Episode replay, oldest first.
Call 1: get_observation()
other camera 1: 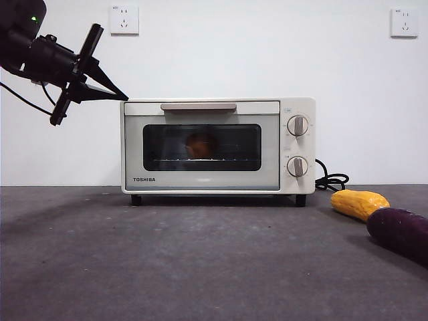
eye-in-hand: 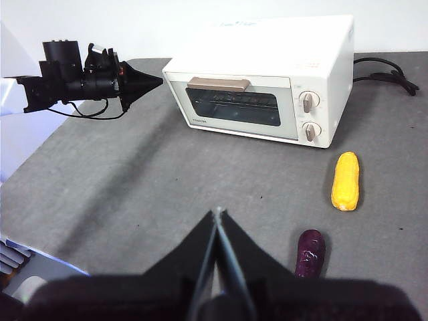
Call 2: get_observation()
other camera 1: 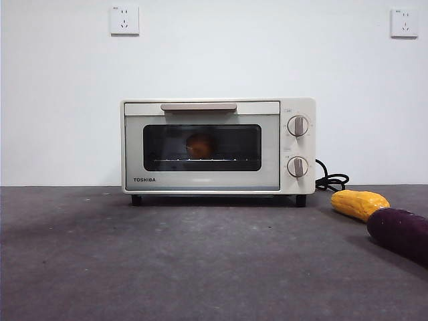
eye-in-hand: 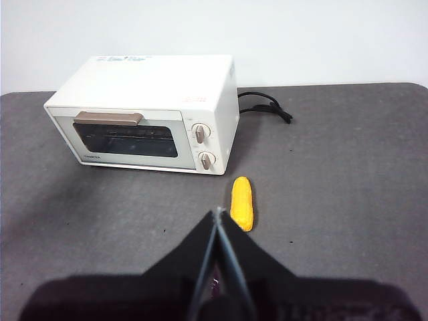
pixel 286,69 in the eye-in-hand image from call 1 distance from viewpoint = 21.1in
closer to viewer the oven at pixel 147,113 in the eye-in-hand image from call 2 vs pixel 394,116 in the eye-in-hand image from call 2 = the oven at pixel 147,113 in the eye-in-hand image from call 2
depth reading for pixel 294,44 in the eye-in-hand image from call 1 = 23.0in
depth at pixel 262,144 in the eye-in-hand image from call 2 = 29.6in
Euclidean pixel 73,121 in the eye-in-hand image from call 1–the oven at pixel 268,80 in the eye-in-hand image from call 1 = 29.4in
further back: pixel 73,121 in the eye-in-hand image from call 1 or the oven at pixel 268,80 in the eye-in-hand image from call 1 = pixel 73,121 in the eye-in-hand image from call 1
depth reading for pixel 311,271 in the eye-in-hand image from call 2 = 20.3in
